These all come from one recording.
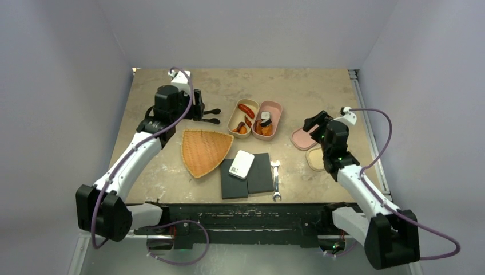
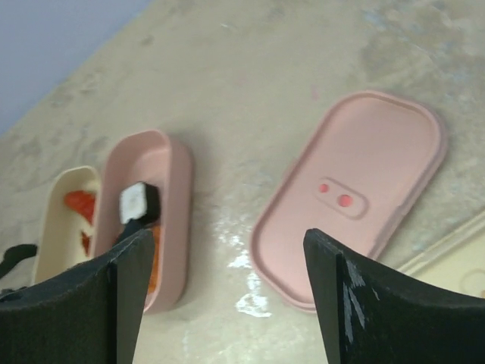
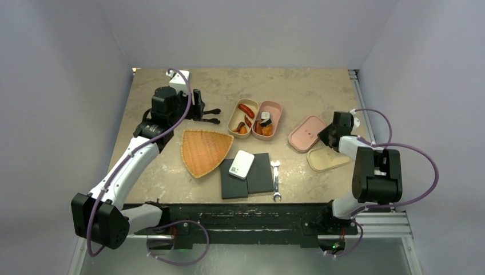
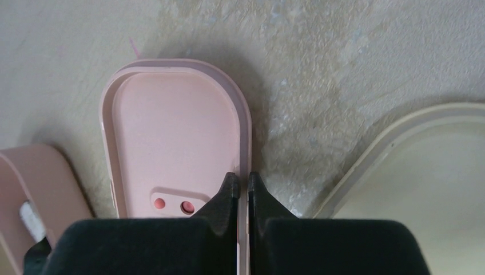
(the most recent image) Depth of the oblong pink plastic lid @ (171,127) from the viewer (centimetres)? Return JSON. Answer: {"value_cm": 15.5}
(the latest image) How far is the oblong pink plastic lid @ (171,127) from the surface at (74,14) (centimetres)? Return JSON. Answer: {"value_cm": 13.8}
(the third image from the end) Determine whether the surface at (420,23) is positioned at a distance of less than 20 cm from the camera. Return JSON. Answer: {"value": false}
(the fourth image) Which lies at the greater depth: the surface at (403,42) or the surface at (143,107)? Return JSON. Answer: {"value": "surface at (143,107)"}
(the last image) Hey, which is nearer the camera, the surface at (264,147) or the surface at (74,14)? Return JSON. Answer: {"value": "surface at (264,147)"}
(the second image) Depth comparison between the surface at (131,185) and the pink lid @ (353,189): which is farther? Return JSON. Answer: {"value": "surface at (131,185)"}
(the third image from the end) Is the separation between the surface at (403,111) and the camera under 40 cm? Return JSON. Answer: {"value": true}
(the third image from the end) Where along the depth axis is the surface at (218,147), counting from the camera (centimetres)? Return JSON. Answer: {"value_cm": 35.2}
